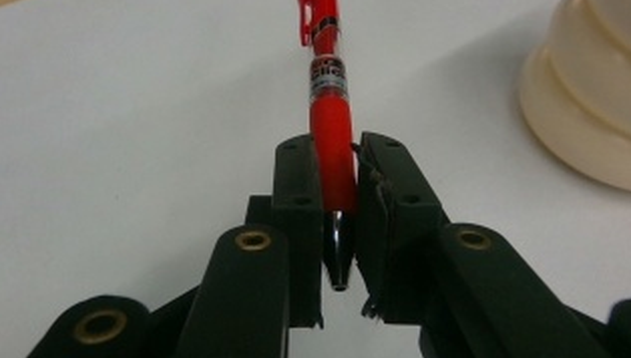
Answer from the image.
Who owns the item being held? Can't tell from the photo.
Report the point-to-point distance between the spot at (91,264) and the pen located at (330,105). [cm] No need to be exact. 13 centimeters
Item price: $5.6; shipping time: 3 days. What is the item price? The item price is $5.6.
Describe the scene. A dark gripper with two jaws holds a red pen with a shiny dark tip above a plain, pale surface. A cream-coloured rounded object is partly visible at the right edge.
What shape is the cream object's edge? Rounded.
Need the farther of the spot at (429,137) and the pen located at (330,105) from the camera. the spot at (429,137)
